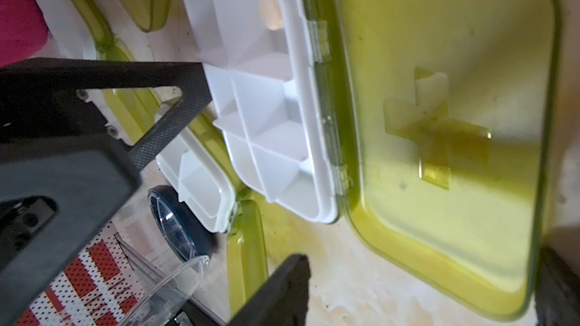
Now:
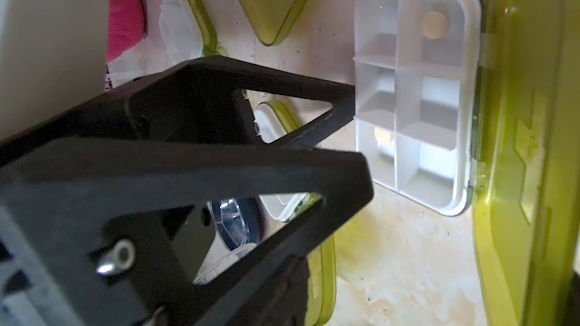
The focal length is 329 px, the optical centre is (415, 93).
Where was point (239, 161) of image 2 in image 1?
moved
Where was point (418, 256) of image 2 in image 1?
[364, 263]
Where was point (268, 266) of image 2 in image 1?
moved
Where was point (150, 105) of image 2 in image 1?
moved
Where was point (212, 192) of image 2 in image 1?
moved
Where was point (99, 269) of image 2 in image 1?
out of view
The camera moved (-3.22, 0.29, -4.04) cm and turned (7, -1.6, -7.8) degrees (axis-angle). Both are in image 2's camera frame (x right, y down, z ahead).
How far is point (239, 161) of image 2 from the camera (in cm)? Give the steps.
In image 1: it moved, so can't triangulate
Depth by eye ≈ 8.9 cm
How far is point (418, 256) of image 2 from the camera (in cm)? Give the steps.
In image 1: (364, 263)
Lens distortion: small, but non-square pixels can throw off triangulation
Depth by eye ≈ 18.3 cm
